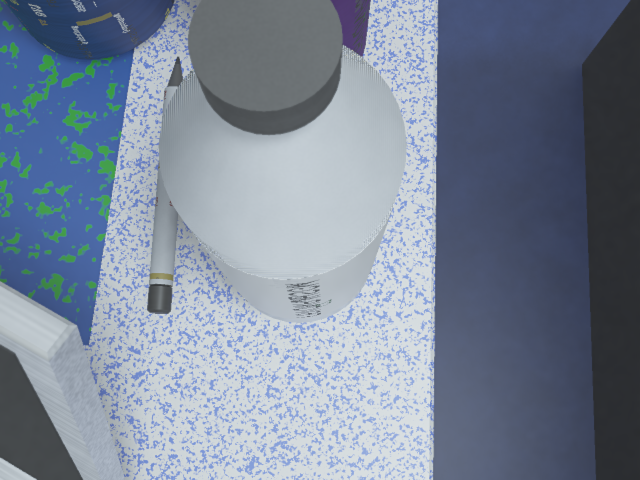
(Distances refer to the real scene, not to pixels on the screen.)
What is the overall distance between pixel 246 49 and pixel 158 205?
0.664 feet

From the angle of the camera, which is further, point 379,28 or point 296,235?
point 379,28

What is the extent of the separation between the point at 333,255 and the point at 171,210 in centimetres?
15.6

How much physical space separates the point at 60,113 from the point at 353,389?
7.41 inches

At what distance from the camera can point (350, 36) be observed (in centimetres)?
31.4

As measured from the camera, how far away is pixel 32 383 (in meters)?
0.15

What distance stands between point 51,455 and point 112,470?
0.02 metres

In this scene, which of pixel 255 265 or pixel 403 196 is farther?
pixel 403 196

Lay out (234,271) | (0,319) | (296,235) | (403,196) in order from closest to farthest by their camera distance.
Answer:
(0,319)
(296,235)
(234,271)
(403,196)

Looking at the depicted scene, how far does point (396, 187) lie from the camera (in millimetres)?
202

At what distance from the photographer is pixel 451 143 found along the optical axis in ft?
3.99

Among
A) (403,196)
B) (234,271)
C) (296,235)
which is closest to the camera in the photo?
(296,235)

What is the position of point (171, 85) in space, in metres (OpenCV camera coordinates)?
(-0.069, -0.072, 0.350)

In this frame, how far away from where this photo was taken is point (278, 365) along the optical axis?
33.2cm

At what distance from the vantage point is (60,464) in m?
0.23

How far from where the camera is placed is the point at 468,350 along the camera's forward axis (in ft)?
3.76

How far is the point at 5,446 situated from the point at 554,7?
121.2cm

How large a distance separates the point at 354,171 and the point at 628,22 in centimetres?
100.5

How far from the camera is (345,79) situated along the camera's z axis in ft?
0.57

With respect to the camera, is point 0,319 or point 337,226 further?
point 337,226

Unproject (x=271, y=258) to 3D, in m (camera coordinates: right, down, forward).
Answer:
(-0.013, 0.005, 0.196)

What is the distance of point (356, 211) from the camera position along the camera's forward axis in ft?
0.63

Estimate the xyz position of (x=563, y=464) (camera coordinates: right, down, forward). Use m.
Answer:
(0.358, 0.330, 1.109)
